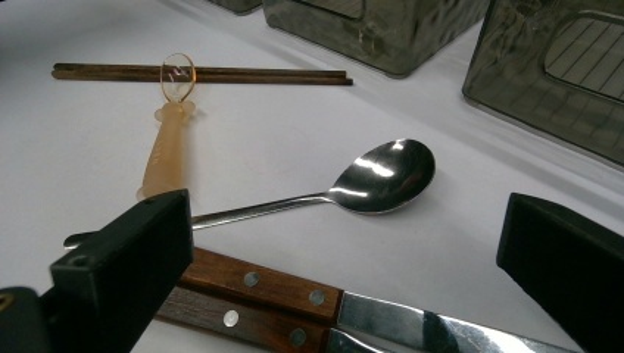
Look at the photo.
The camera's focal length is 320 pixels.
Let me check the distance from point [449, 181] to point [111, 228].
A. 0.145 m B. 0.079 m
A. 0.145 m
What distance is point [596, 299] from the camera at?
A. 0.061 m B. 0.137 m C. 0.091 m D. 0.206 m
A. 0.061 m
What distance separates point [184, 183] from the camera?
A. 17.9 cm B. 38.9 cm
A. 17.9 cm
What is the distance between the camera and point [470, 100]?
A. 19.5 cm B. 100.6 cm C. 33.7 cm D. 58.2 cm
A. 19.5 cm
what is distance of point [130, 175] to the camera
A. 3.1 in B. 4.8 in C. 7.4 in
C. 7.4 in
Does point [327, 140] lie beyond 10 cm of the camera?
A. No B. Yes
B. Yes
